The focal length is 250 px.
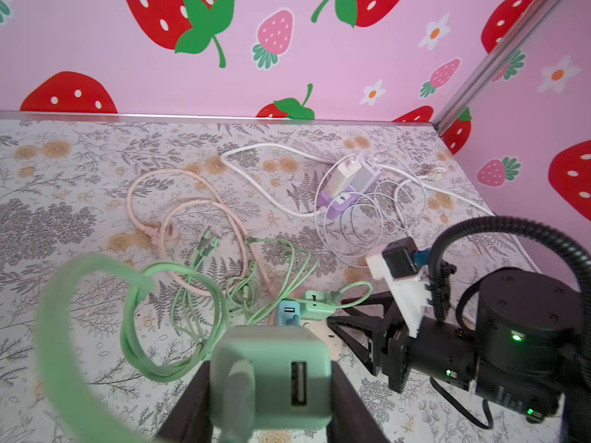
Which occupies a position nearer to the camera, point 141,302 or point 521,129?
point 141,302

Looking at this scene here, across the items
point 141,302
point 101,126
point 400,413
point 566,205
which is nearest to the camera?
point 141,302

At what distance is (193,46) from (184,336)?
445mm

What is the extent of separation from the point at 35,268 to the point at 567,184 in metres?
0.912

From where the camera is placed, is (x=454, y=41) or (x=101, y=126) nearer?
(x=101, y=126)

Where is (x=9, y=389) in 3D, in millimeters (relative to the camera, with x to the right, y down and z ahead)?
(-309, 170, 232)

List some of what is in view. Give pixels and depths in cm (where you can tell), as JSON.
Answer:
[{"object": "plug", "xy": [272, 379], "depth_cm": 7.6}, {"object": "green cable", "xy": [128, 333]}]

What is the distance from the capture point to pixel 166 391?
0.275 meters

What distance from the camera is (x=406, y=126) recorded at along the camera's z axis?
70.3cm

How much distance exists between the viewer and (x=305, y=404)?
0.249 feet

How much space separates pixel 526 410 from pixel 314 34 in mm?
557

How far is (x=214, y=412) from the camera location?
2.92 inches

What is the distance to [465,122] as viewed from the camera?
711 mm

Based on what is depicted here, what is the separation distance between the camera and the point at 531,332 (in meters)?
0.188

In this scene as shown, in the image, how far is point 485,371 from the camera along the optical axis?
0.230m

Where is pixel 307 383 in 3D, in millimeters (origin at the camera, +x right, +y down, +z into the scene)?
(4, 48, 77)

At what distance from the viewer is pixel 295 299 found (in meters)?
0.307

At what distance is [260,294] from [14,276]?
12.56 inches
